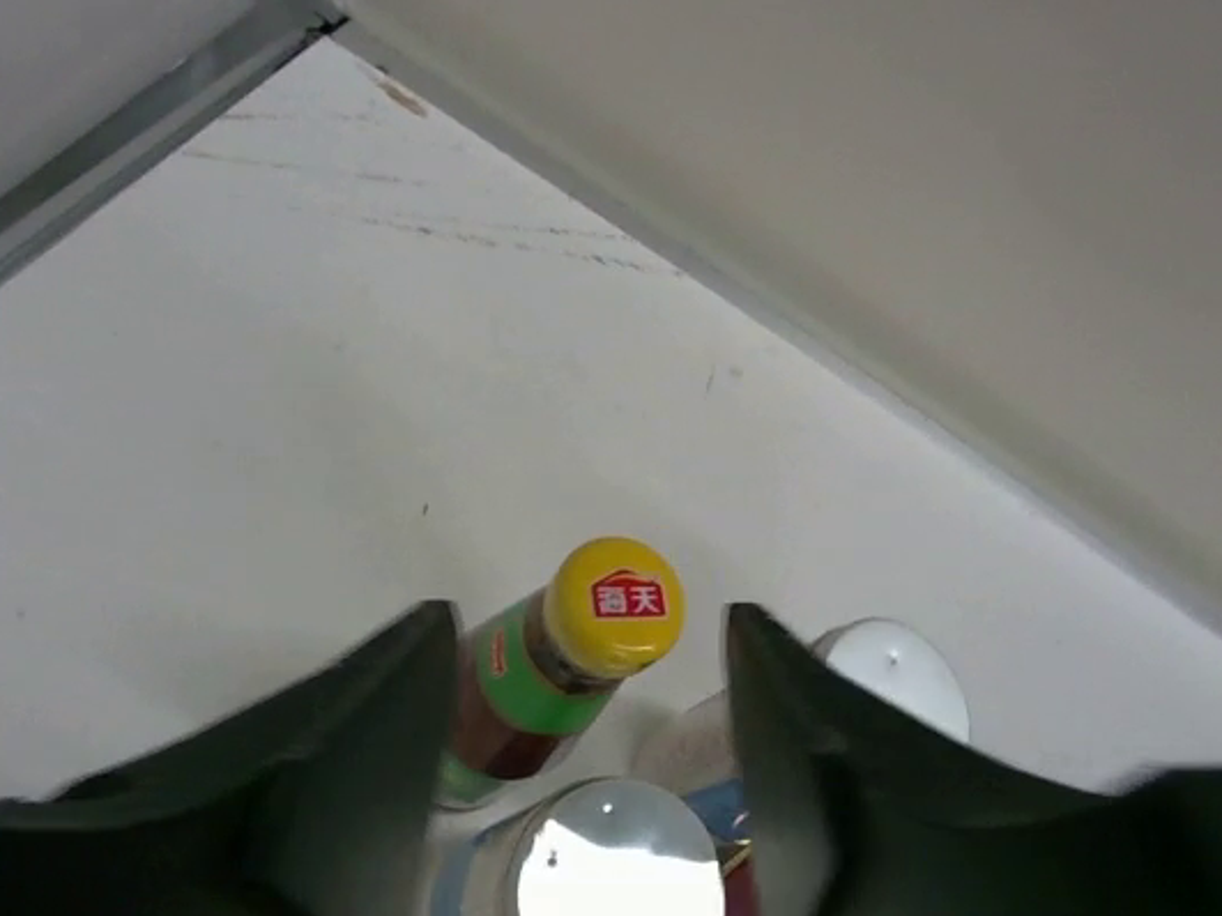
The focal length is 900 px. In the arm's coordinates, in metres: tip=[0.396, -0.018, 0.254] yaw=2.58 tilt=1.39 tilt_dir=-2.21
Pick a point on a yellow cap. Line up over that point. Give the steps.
Yellow cap: pixel (615, 597)
Where the gripper would land: (364, 839)
Offset right in the picture: about 0.025 m
Offset up in the picture: about 0.029 m
Picture right, in the arm's axes = (cos(yaw), sin(yaw)) = (cos(2.58), sin(2.58)) = (-0.846, 0.533)
Picture up, in the arm's axes = (-sin(yaw), cos(yaw)) = (-0.533, -0.846)
Move = offset right * picture right + offset up * picture up = 0.025 * (-0.846, 0.533) + 0.029 * (-0.533, -0.846) = (-0.037, -0.011) m
New position = tip + move = (0.396, -0.018) + (-0.037, -0.011) = (0.359, -0.029) m
Distance to move = sqrt((-0.037)^2 + (-0.011)^2) = 0.039 m
Lined up to begin with (within 0.02 m)? 0.039 >= 0.02, so no
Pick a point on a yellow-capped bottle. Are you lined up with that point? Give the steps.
Yellow-capped bottle: pixel (544, 666)
Where the gripper would land: (364, 839)
Offset right in the picture: about 0.017 m
Offset up in the picture: about 0.019 m
Picture right, in the arm's axes = (cos(yaw), sin(yaw)) = (cos(2.58), sin(2.58)) = (-0.846, 0.533)
Picture up, in the arm's axes = (-sin(yaw), cos(yaw)) = (-0.533, -0.846)
Move = offset right * picture right + offset up * picture up = 0.017 * (-0.846, 0.533) + 0.019 * (-0.533, -0.846) = (-0.025, -0.007) m
New position = tip + move = (0.396, -0.018) + (-0.025, -0.007) = (0.371, -0.025) m
Distance to move = sqrt((-0.025)^2 + (-0.007)^2) = 0.026 m
Lined up (within 0.02 m)? 0.026 >= 0.02, so no
